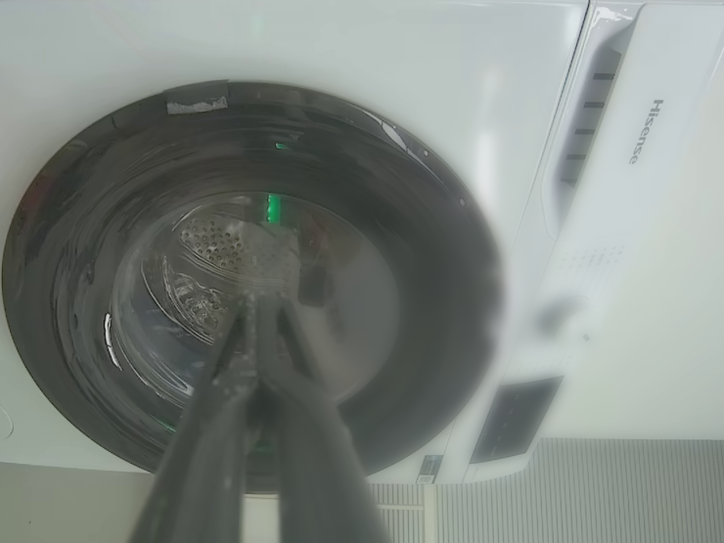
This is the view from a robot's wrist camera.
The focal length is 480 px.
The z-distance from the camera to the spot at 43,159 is 15.2 in.
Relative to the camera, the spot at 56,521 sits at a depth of 37.5 in.
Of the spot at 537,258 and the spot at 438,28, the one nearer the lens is the spot at 438,28.
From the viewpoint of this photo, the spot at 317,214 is 18.0 in away.
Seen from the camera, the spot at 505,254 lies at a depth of 19.7 in.
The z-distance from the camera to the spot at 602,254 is 21.0 in.
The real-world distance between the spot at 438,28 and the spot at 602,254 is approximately 11.6 in.
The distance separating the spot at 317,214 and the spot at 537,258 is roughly 8.8 in.
